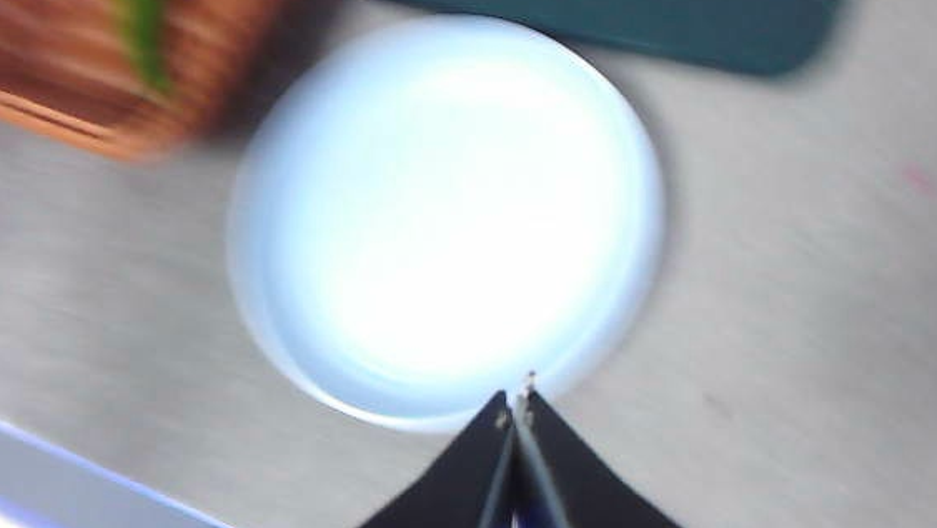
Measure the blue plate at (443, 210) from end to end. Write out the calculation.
Actual span ≈ 20.8 cm
Edge pixels: (323, 403), (568, 48)
Span in pixels = √((568 - 323)² + (403 - 48)²) = 431 px
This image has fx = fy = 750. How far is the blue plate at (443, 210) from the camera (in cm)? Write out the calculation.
Distance from the camera = focal length · actual span / span in pixels = 750 · 20.8 / 431 = 36.2 cm
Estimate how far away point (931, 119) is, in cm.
33.6
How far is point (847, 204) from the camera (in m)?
0.334
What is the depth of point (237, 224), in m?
0.398
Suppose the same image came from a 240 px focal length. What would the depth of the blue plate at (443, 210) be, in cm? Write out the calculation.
Distance from the camera = focal length · actual span / span in pixels = 240 · 20.8 / 431 = 11.6 cm
